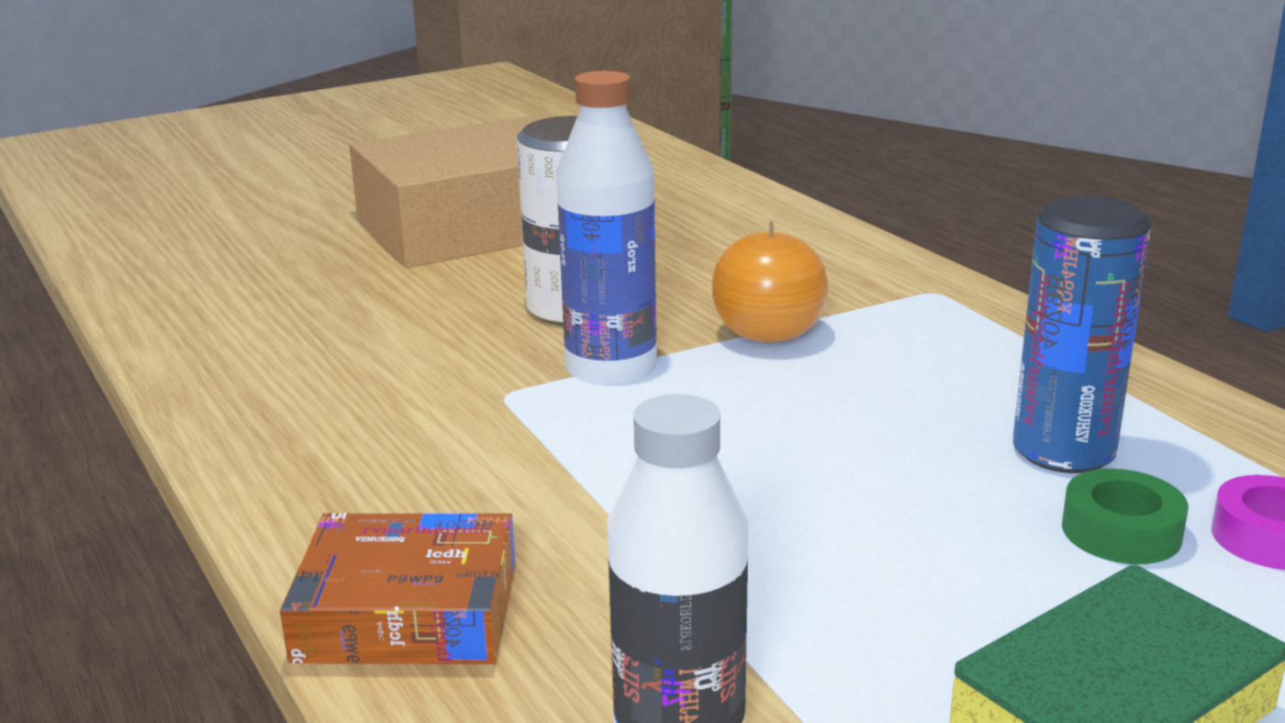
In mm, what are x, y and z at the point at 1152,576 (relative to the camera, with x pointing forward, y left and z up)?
(575, -211, -89)

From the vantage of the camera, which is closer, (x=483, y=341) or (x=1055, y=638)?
(x=1055, y=638)

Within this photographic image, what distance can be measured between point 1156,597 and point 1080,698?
0.078 m

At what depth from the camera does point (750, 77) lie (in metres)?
4.153

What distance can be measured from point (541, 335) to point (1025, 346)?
312 mm

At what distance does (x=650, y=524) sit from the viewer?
47.4cm

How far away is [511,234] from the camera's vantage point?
39.94 inches

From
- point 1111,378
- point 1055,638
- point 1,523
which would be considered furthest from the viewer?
point 1,523

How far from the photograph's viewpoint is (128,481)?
85.73 inches

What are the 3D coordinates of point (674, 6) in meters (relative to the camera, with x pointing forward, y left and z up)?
(2.034, -0.046, 0.519)

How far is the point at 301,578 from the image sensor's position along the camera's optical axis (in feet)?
1.937

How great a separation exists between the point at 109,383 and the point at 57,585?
1222mm

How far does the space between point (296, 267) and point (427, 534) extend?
16.82 inches

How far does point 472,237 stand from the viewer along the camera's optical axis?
3.283ft

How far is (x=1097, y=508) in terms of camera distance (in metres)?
0.646

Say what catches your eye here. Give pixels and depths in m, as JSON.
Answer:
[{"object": "bottle", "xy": [678, 572], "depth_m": 0.474}, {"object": "box", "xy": [401, 589], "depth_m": 0.582}]

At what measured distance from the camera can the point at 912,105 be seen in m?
3.877

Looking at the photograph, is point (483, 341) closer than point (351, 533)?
No
